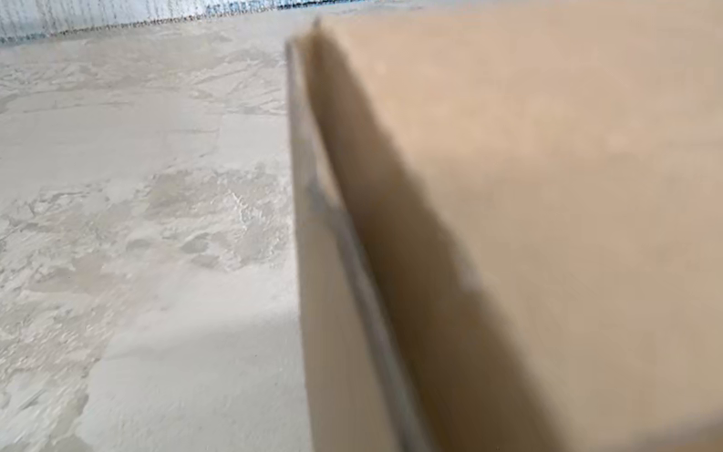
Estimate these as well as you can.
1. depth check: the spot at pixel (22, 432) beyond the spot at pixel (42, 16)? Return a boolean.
false
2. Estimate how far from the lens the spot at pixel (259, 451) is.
Roughly 7.8 in from the viewpoint.
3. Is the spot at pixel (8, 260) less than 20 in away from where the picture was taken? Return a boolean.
true
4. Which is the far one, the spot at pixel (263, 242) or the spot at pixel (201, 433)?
My answer is the spot at pixel (263, 242).
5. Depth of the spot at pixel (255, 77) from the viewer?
Looks like 16.0 in.
